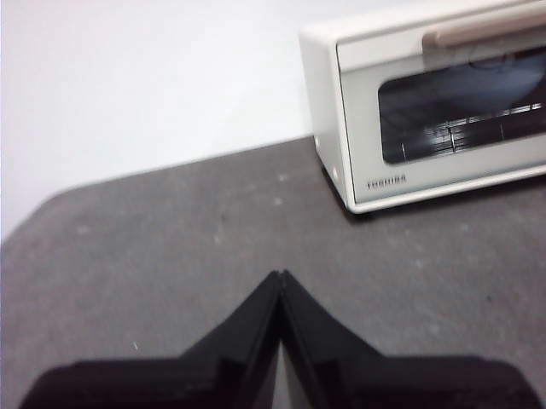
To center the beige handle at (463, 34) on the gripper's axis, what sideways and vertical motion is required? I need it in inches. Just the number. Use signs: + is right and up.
5.8, 3.6
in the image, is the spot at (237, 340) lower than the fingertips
Yep.
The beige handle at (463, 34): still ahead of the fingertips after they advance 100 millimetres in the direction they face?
Yep.
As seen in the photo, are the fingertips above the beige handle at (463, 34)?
Nope.
